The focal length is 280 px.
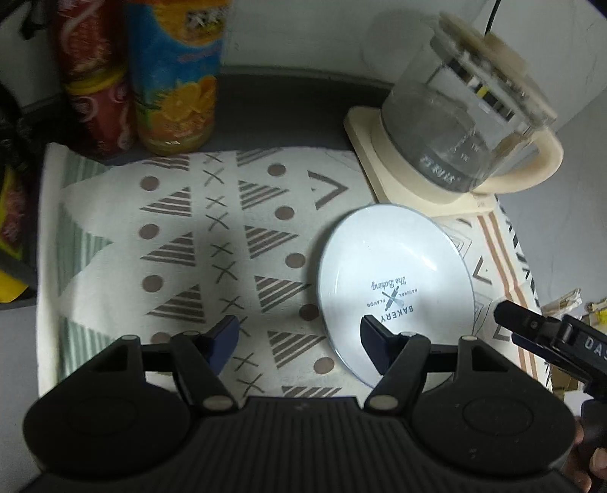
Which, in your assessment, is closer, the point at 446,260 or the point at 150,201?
the point at 150,201

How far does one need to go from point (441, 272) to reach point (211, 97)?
10.94 inches

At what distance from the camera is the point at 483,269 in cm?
31.8

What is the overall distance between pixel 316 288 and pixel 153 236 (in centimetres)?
14.0

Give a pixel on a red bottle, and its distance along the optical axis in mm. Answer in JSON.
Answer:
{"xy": [94, 75], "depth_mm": 144}

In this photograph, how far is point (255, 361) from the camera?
202mm

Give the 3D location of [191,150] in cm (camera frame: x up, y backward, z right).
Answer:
(9.9, -24.6, -10.6)

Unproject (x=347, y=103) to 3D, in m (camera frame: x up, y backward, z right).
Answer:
(0.192, -0.324, 0.059)

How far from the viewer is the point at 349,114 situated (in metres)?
0.309

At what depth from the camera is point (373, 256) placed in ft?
0.846

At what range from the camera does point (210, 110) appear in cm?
22.4

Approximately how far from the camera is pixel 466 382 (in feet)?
0.203

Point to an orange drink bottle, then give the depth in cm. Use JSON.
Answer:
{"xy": [175, 75], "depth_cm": 16.0}

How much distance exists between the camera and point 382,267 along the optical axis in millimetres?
260

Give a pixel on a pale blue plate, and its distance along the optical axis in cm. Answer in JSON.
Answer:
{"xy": [394, 272], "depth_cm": 26.3}

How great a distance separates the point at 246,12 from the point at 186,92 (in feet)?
0.376

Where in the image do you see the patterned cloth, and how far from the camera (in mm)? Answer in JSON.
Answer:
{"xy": [181, 242], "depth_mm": 219}

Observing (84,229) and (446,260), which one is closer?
(84,229)

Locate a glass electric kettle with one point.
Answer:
[463,125]

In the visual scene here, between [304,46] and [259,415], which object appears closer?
[259,415]

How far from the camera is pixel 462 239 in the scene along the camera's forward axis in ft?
1.049

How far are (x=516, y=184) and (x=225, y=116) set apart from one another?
0.351m
